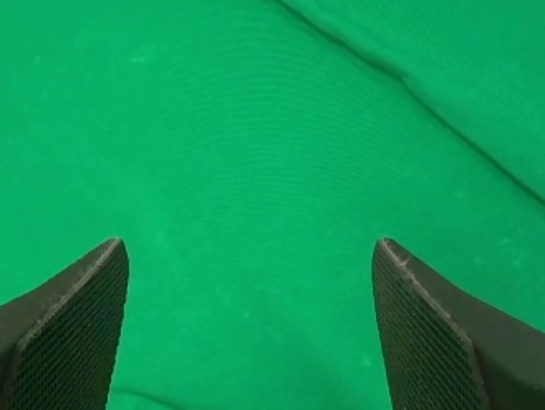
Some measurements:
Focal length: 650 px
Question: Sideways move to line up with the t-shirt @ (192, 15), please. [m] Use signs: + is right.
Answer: -0.031

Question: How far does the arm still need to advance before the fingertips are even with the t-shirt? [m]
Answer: 0.194

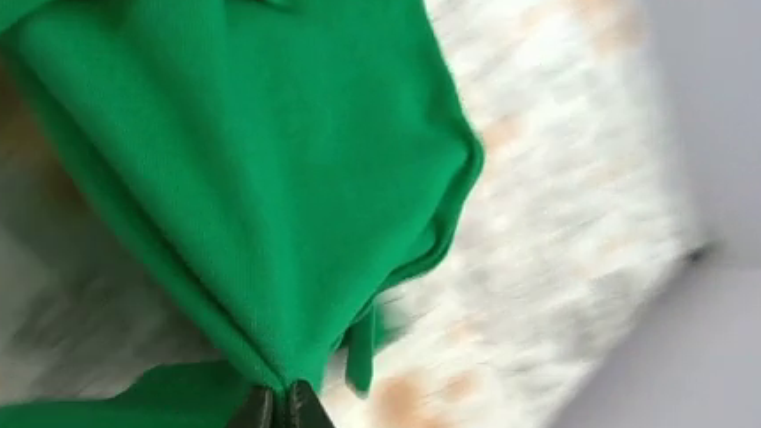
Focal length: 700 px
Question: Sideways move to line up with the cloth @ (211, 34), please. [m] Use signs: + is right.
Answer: -0.021

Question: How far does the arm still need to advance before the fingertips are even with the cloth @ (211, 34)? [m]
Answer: 0.110

